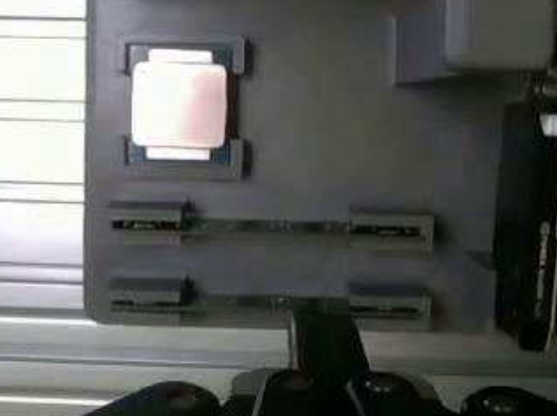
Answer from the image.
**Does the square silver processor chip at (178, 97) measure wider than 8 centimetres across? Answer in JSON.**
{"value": false}

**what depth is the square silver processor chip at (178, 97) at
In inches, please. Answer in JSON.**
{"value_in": 12.2}

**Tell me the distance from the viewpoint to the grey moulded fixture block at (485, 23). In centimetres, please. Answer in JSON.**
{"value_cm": 18.1}

